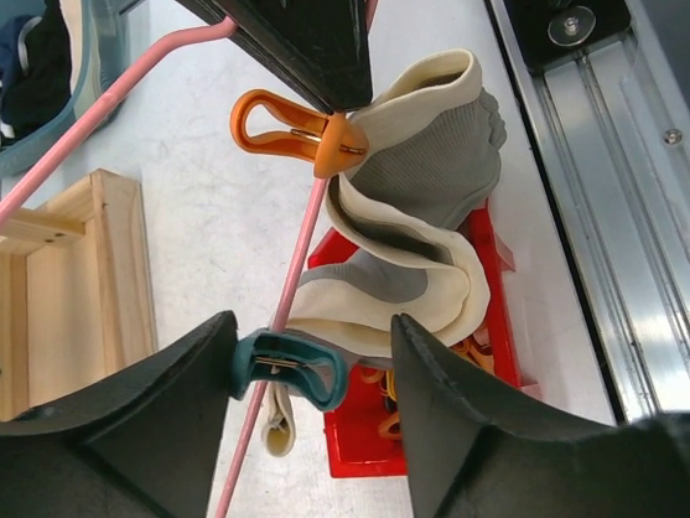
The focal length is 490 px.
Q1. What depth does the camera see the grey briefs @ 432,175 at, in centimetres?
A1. 20.1

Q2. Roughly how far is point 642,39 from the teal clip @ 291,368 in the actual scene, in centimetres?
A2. 33.4

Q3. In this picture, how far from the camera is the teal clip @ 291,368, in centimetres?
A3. 15.3

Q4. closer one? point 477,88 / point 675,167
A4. point 477,88

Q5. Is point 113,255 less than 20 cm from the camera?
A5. no

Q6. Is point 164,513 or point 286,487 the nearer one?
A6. point 164,513

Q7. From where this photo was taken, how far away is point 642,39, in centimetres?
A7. 33.1

